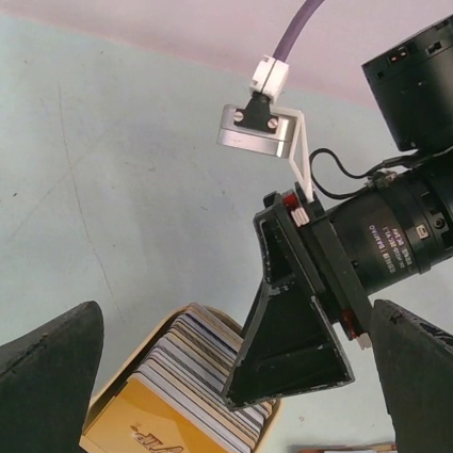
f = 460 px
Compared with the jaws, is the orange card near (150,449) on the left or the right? Left
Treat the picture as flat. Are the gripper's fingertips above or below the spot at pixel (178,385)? Above
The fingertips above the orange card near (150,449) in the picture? Yes
